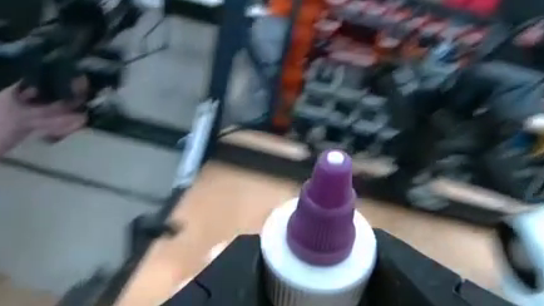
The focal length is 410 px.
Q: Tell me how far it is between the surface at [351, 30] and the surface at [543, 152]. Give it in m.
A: approximately 1.17 m
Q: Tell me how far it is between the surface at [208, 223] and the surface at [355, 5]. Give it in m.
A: approximately 1.88 m
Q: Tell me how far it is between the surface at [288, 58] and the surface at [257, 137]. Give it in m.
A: approximately 1.72 m
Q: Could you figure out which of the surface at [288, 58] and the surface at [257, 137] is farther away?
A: the surface at [288, 58]
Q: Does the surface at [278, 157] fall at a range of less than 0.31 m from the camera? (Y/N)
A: N
